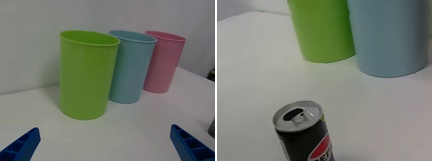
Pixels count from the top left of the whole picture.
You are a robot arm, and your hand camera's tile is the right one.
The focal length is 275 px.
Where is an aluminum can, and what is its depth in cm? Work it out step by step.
Position in the image: (307, 149)
Edges: (286, 156), (330, 141)
Span in the image = sqrt((330 - 286)**2 + (156 - 141)**2) = 46 px
Actual span ~ 5.0 cm
Distance from the camera = focal length * actual span / span in the image = 275 * 5.0 / 46 = 29.9 cm
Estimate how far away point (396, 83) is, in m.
0.511
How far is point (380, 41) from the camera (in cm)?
49.6
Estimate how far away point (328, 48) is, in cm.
60.9
